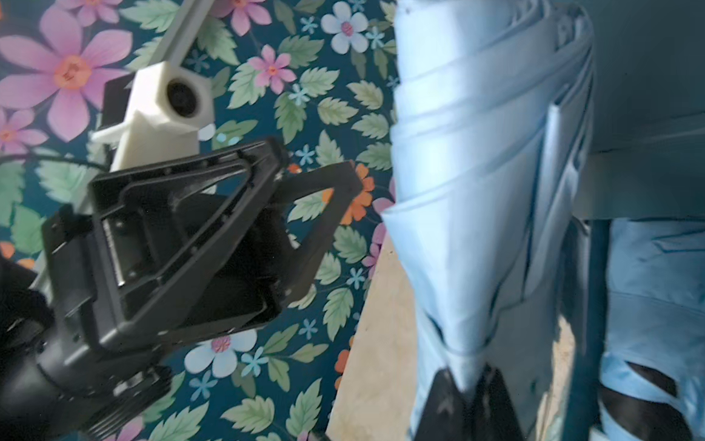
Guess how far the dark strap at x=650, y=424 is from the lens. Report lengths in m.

0.183 meters

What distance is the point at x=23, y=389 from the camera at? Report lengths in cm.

24.6 centimeters

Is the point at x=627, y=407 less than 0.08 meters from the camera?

No

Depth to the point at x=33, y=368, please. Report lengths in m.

0.245 meters

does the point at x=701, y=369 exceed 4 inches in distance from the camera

Yes

